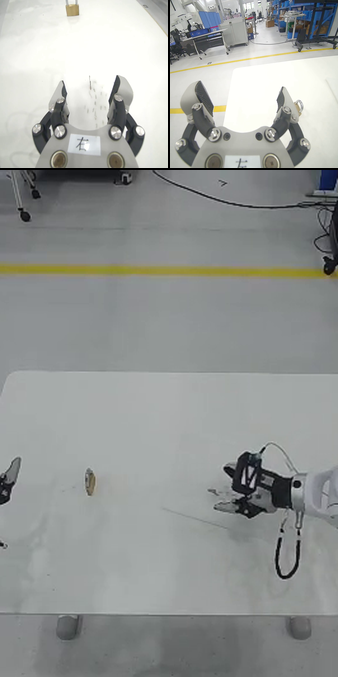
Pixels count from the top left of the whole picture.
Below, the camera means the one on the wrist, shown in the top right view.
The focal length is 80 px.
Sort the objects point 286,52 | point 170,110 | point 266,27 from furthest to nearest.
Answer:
1. point 266,27
2. point 286,52
3. point 170,110

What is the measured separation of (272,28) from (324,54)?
12.513ft

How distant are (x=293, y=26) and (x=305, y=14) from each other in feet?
1.558

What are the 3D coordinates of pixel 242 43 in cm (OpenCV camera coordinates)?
(-46.5, -165.9, 308.1)

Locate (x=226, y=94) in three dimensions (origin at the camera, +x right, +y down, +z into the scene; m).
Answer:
(-0.474, 0.177, 1.267)

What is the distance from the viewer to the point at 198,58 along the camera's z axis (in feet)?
8.509

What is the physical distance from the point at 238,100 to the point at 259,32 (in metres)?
4.896

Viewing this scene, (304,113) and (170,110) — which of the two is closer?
(304,113)

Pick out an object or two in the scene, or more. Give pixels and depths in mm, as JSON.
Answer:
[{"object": "bench", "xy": [265, 82], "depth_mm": 393}, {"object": "padlock", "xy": [299, 106], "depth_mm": 266}, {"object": "floor", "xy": [178, 89], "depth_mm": 1462}]

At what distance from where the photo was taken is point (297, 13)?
7.402 ft

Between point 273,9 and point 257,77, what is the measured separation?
711.5 centimetres

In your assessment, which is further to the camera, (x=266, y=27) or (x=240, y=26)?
(x=266, y=27)

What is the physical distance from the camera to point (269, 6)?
18.505ft

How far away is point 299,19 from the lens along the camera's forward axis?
8.156ft

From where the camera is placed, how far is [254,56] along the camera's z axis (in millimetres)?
2161

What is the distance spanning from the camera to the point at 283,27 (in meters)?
3.768

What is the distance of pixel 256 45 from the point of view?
278.0 cm

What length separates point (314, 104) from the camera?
0.298 m
